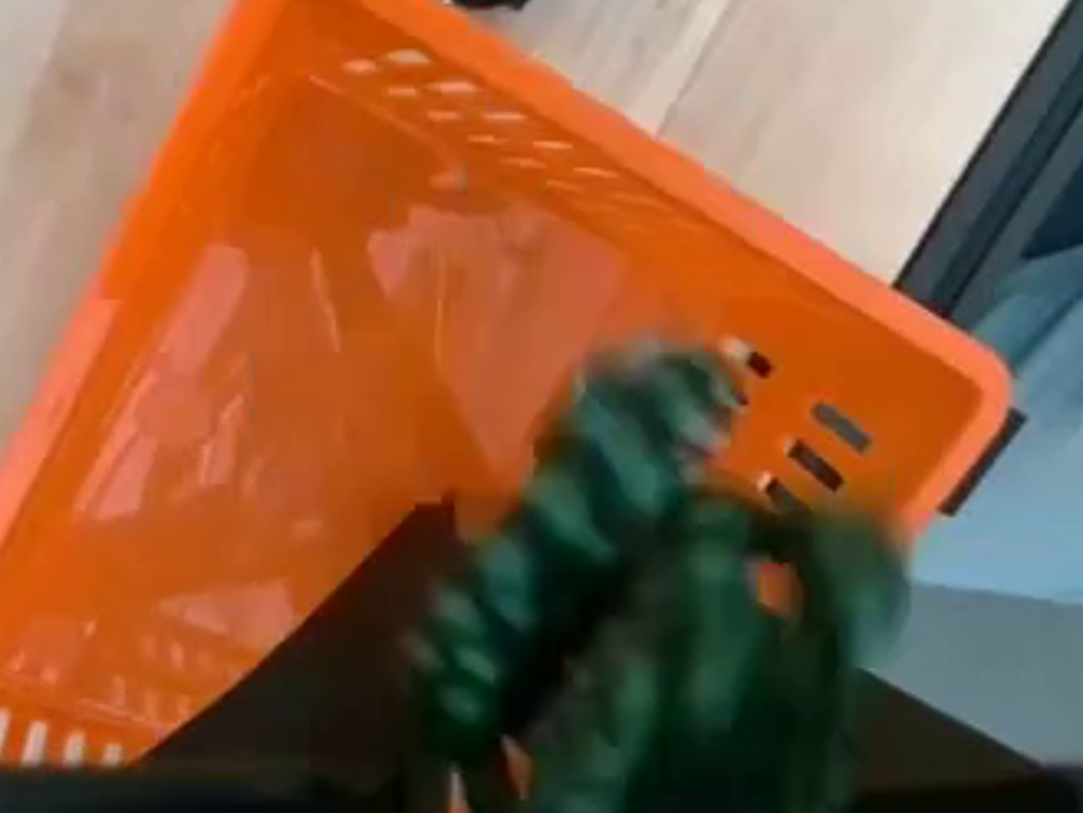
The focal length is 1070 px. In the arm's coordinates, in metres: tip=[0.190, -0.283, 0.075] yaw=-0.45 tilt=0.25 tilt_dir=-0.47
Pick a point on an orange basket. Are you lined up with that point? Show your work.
Orange basket: at (409, 228)
Spot straight below the gripper: (365, 328)
Error right in the image ~ 0.007 m
Error up in the image ~ 0.017 m
Image right, in the arm's axes = (cos(yaw), sin(yaw)) = (cos(-0.45), sin(-0.45)) = (0.900, -0.435)
Image up, in the arm's axes = (-sin(yaw), cos(yaw)) = (0.435, 0.900)
Move = error right * image right + error up * image up = 0.007 * (0.900, -0.435) + 0.017 * (0.435, 0.900) = (0.014, 0.012) m
Target = tip + move = (0.190, -0.283) + (0.014, 0.012) = (0.204, -0.271) m
Length of the move = sqrt(0.014**2 + 0.012**2) = 0.018 m
Lined up (within 0.02 m)? 0.018 < 0.02, so yes
